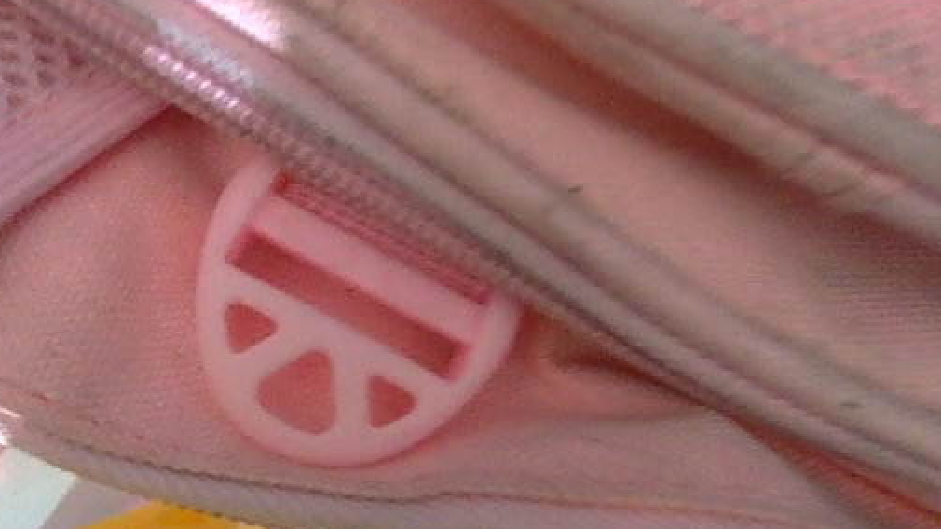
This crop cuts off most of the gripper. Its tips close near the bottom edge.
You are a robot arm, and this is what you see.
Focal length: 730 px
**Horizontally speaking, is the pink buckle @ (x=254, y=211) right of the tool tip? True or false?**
False.

